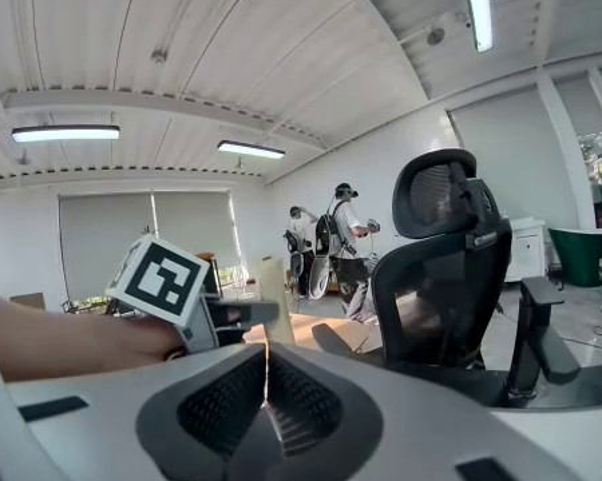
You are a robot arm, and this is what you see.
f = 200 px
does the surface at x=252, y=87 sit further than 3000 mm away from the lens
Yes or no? No
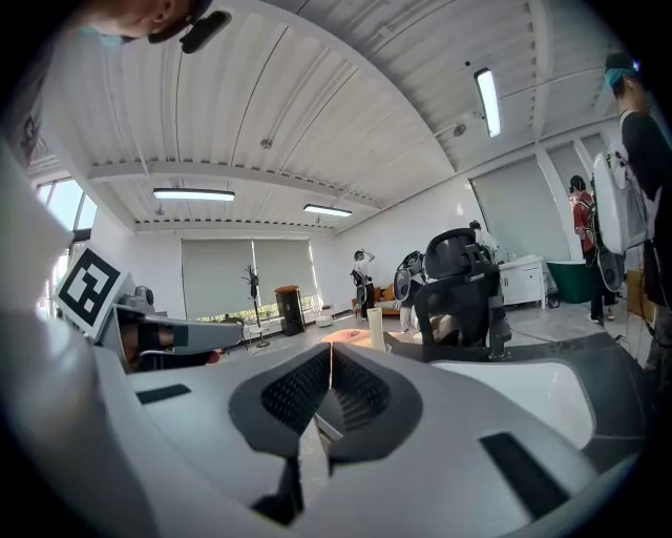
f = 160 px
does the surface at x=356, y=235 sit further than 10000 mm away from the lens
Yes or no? No
